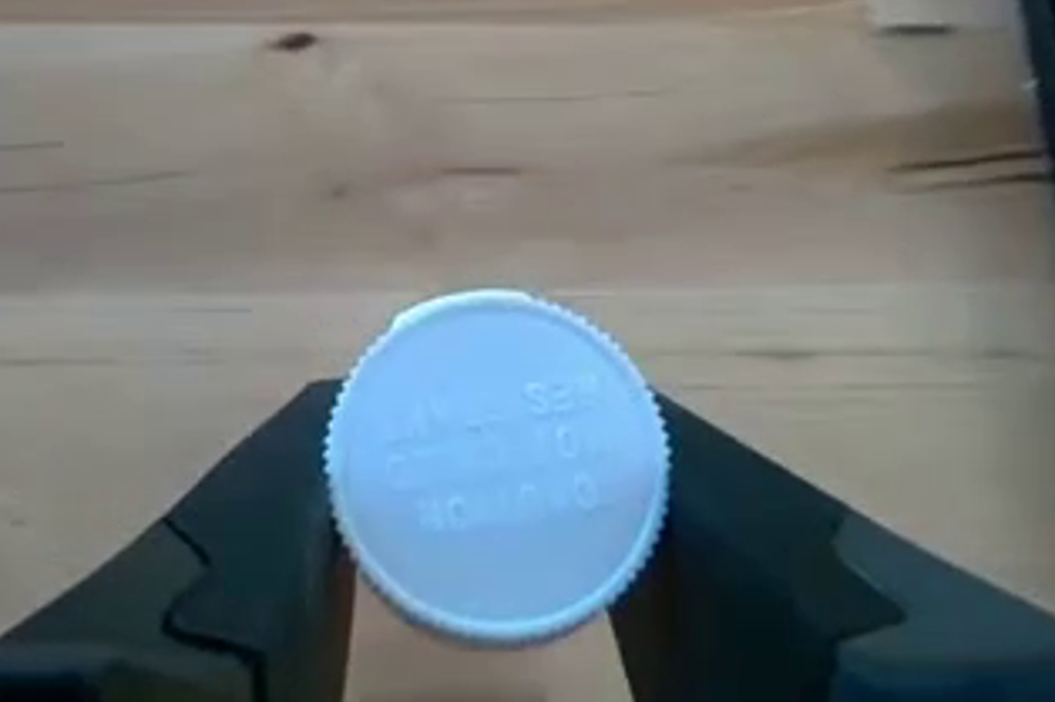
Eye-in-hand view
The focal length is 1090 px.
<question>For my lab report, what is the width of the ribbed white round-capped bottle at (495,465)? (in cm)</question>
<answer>2.6 cm</answer>
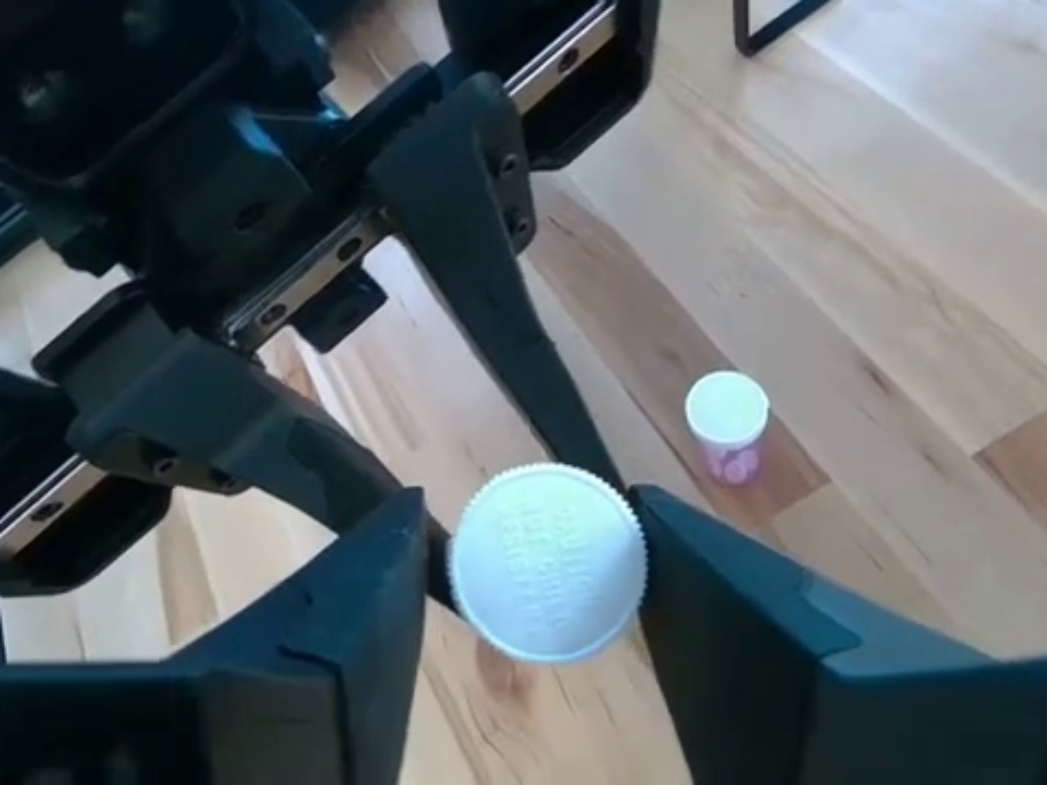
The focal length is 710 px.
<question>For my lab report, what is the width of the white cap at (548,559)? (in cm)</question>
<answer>2.7 cm</answer>
